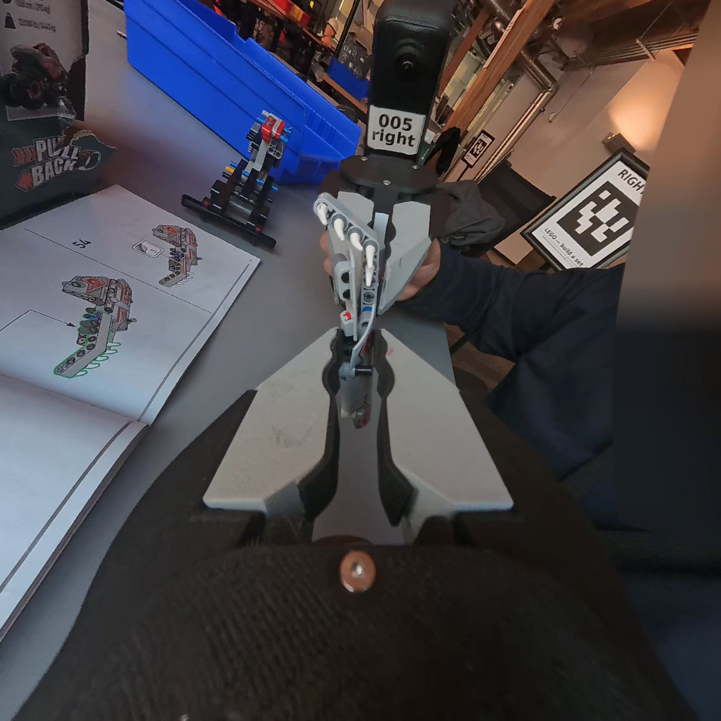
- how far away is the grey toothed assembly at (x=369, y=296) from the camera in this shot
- 5.2 inches
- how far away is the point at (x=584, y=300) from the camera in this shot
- 13.6 inches
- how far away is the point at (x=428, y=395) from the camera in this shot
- 3.7 inches
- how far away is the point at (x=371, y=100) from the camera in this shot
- 8.1 inches
